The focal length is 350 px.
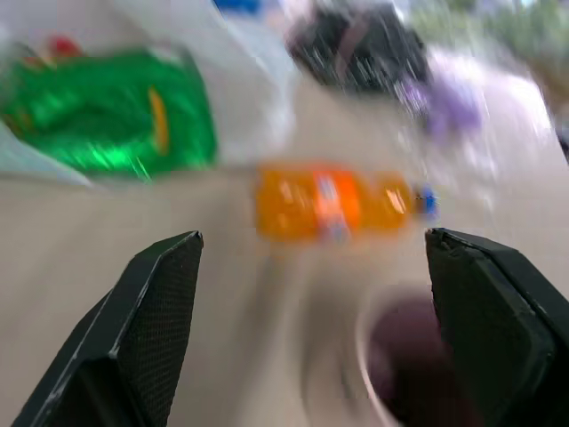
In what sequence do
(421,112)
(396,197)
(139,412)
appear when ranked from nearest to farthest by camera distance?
1. (139,412)
2. (396,197)
3. (421,112)

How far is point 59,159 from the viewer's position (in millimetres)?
259

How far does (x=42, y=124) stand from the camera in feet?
0.85

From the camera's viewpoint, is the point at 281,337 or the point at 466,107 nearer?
the point at 281,337

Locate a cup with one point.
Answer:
(418, 365)

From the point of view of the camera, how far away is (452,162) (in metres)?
0.42

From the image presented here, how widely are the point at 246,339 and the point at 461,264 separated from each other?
0.18 m

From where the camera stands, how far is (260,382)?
21.6 cm

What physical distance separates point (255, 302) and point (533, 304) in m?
0.20

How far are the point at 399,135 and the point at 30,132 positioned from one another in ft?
1.22

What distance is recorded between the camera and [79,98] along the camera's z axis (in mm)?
263

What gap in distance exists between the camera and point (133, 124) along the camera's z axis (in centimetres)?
27.0

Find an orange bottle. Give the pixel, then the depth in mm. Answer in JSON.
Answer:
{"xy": [334, 204], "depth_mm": 269}

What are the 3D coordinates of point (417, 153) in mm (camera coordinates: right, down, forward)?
(161, -71, 412)

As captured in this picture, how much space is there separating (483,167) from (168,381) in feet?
1.50

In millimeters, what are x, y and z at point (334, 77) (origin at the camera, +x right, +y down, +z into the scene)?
(68, -170, 439)

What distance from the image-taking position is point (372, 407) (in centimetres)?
14.4

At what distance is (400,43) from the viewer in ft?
1.54

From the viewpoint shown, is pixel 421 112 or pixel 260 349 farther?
pixel 421 112
